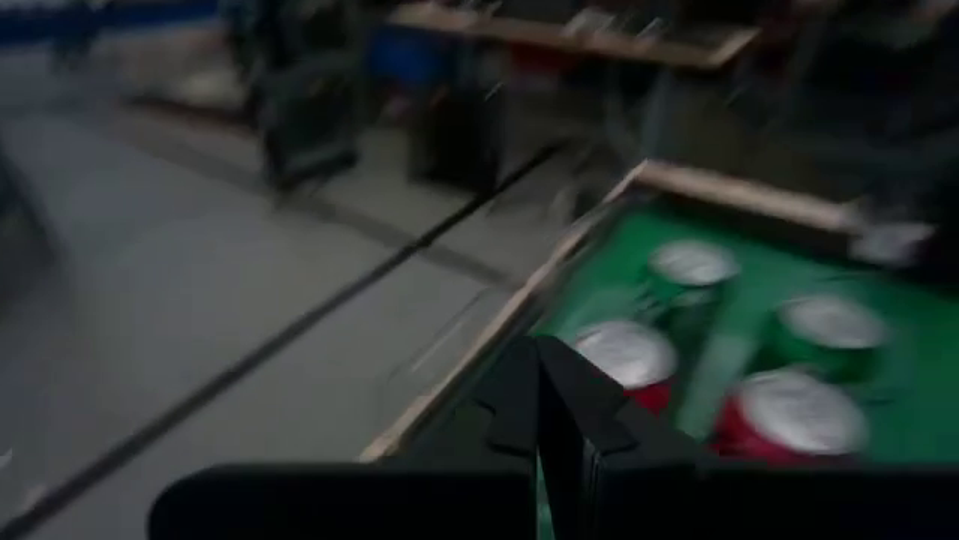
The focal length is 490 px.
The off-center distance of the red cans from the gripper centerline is 3.0 inches to the right.
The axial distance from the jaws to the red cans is 6.0 inches.
